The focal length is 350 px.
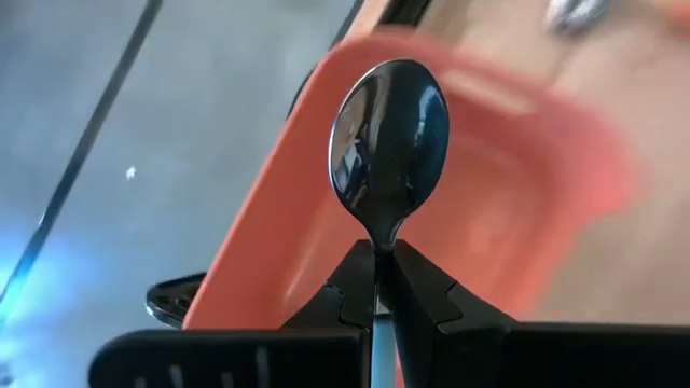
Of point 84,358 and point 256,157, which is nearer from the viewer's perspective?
point 256,157

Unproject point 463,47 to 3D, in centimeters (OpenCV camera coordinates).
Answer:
(7.4, -9.5, 22.1)

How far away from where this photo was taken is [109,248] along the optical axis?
54.29 inches

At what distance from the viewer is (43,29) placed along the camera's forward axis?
155.0cm

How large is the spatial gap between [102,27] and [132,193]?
28.88 inches

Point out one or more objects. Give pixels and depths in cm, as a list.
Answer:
- held spoon (389, 136): 9.1 cm

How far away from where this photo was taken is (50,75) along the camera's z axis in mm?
1523

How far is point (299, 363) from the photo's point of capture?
0.115ft

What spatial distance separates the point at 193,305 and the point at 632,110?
258 millimetres

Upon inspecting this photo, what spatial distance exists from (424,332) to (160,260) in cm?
145.6

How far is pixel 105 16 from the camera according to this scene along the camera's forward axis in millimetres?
1460

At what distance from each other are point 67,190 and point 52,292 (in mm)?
434

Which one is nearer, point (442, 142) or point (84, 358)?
point (442, 142)

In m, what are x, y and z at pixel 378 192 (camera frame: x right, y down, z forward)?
(0.008, -0.001, 0.093)

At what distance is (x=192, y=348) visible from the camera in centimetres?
3.4

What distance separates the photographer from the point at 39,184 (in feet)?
4.926

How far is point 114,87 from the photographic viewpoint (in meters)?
1.421

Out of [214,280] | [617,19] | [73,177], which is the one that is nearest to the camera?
[214,280]
